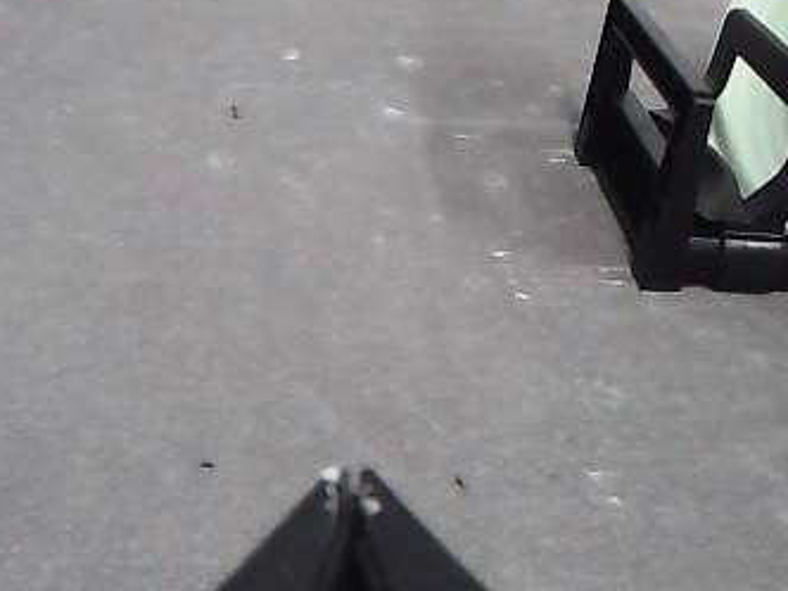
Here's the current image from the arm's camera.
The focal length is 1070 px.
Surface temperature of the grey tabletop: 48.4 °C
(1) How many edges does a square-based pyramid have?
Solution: Eight edges
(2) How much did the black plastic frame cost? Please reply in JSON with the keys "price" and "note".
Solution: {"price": null, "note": "The photo doesn't show what it cost, so I can't tell."}
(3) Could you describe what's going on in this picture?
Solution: A mostly bare, grey surface is seen from above, with a few dark specks and pale marks scattered over it. A black frame-like object with something pale green in it stands at the upper right, partly out of view. The tips of a dark gripper poke in at the bottom.
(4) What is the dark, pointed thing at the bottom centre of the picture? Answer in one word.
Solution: Gripper
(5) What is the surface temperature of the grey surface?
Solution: The grey surface is at 48.4 °C.
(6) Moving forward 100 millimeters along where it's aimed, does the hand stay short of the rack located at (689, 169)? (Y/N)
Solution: Y
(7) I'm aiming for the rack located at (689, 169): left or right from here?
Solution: right
